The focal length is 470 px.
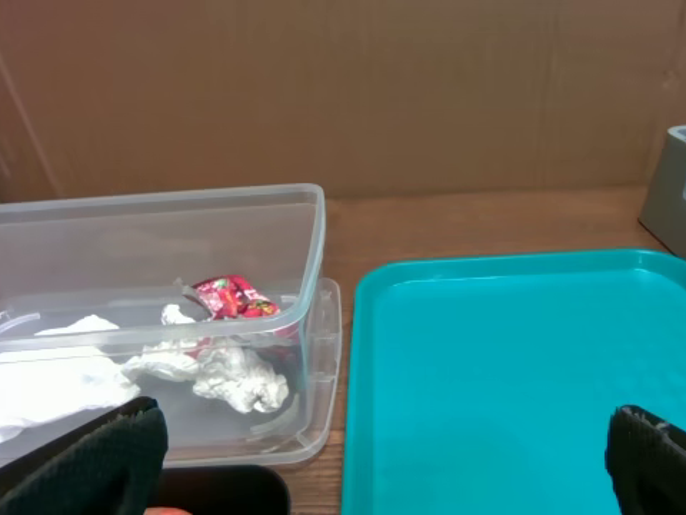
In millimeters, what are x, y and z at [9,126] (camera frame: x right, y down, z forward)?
(-417, -164, 623)

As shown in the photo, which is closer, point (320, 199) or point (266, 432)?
point (266, 432)

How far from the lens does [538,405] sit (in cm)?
29.2

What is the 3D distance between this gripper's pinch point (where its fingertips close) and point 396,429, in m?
0.210

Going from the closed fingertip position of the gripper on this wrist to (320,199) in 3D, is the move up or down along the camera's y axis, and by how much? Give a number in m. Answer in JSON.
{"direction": "up", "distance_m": 0.078}

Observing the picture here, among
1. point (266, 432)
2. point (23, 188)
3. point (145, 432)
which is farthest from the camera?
point (23, 188)

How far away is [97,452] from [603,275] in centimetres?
43.4

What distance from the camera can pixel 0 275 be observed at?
1.436ft

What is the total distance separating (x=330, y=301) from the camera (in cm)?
41.3

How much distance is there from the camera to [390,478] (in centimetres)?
26.2

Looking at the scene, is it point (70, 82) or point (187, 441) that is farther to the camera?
point (70, 82)

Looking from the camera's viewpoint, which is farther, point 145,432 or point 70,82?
point 70,82

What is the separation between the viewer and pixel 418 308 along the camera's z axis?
0.397m

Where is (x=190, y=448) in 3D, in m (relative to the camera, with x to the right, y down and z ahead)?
(-0.091, 0.115, 0.289)

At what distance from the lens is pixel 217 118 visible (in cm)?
59.0

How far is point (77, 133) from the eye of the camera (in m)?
0.618

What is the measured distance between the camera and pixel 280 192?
0.385 meters

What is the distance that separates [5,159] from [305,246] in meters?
0.483

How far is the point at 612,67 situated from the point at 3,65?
0.715 meters

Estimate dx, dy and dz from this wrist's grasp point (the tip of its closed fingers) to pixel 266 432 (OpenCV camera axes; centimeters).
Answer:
(-5.4, 7.2, 19.0)

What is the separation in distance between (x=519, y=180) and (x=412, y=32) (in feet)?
0.754

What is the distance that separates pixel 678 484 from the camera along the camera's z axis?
0.069 meters

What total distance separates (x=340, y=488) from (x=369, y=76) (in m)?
0.447

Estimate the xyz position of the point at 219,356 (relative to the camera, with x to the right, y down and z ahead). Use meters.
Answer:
(-0.080, 0.065, 0.313)

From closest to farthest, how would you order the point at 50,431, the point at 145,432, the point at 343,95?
the point at 145,432
the point at 50,431
the point at 343,95

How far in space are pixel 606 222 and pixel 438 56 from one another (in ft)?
0.892

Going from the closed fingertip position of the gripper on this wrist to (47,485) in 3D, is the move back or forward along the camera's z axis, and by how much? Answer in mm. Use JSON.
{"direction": "back", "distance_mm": 27}
